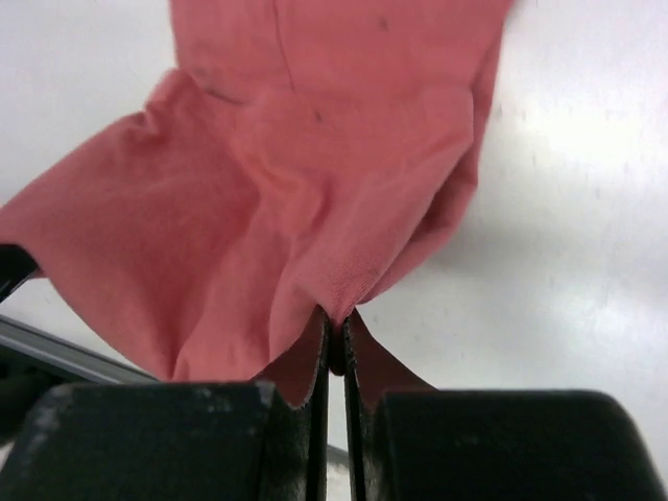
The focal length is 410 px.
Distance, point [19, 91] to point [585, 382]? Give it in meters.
0.540 m
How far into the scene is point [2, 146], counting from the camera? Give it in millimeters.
410 mm
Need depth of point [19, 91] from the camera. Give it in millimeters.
391 mm
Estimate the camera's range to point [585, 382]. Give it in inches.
10.2 in
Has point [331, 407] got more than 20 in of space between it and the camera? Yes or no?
no
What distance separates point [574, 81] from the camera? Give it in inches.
9.3 in
